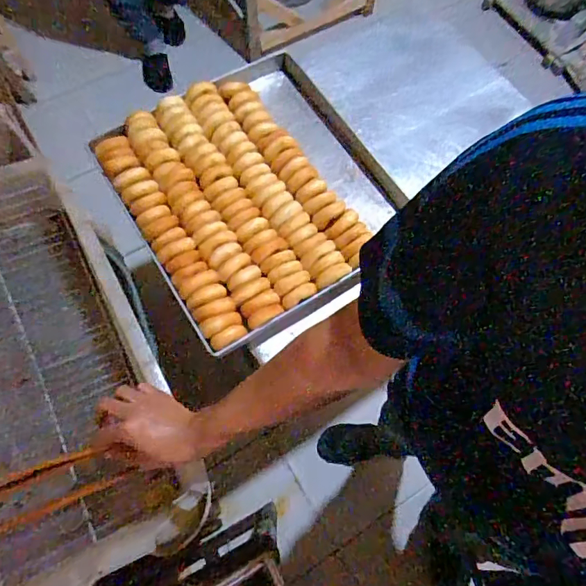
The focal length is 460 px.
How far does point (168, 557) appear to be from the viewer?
61.5 centimetres

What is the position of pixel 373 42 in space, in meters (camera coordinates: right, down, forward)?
(0.179, -0.561, 1.032)

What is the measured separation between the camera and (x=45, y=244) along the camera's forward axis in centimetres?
83.5

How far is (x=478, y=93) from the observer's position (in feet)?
3.42

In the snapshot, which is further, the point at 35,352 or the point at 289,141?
the point at 289,141

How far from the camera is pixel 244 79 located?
1007mm

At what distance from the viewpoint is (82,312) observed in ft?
2.74

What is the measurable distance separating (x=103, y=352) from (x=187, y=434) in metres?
0.28

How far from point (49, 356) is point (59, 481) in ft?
0.79

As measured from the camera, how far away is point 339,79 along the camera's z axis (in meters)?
1.03

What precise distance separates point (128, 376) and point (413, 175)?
0.69 m

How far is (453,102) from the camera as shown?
3.416 ft

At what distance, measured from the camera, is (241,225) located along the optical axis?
85.6 centimetres

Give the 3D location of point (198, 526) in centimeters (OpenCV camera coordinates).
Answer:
(-13.0, 32.1, 63.4)

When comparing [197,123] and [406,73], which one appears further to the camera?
[406,73]

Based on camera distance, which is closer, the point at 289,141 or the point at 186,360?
the point at 186,360

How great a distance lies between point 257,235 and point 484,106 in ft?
1.96

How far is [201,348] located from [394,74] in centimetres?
75.3

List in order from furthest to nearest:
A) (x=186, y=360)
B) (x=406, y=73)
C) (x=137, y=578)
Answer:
(x=406, y=73)
(x=186, y=360)
(x=137, y=578)

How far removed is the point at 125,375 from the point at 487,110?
923mm

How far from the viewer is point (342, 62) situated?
1036 mm

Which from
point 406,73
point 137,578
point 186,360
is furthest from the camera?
point 406,73

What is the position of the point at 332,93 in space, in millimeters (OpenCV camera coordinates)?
(87, -443, 1026)
